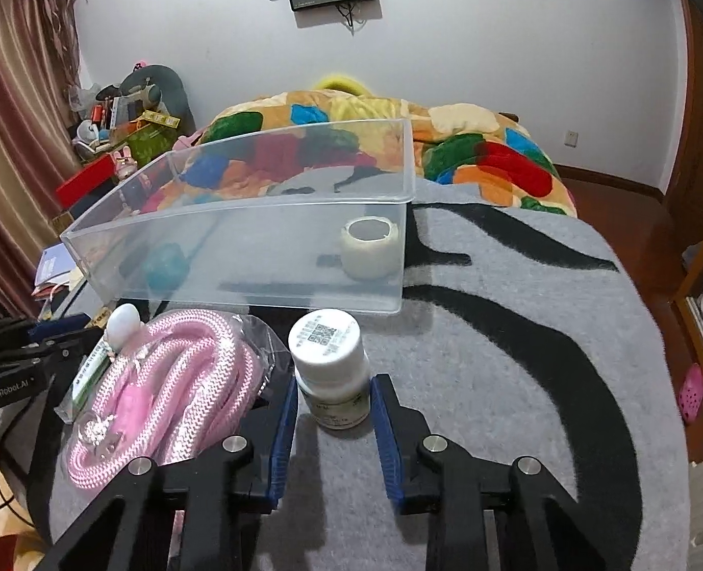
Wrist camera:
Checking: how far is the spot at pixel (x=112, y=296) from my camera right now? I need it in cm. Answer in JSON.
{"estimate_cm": 21.3}
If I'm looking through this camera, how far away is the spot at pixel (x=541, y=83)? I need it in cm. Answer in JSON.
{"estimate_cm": 117.9}
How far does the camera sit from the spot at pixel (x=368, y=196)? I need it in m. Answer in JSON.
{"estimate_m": 0.128}
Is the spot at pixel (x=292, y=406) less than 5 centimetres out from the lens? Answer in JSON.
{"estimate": false}
